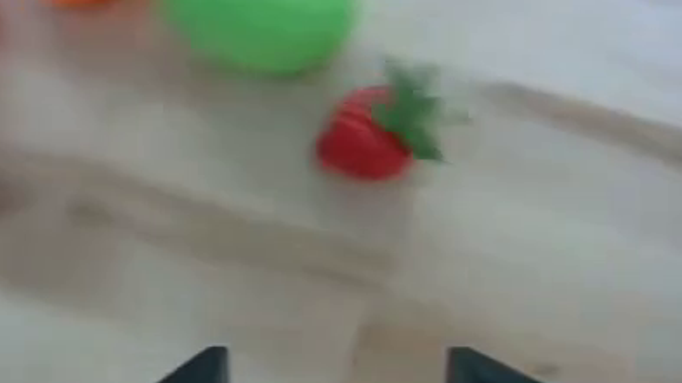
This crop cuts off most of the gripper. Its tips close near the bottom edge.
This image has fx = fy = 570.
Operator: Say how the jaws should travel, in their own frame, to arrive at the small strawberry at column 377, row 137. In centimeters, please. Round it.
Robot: 2 right / 3 up / 10 forward
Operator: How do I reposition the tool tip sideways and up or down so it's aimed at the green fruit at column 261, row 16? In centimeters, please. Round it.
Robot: 2 left / 7 up
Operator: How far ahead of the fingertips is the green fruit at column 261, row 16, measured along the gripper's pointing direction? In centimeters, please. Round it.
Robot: 10
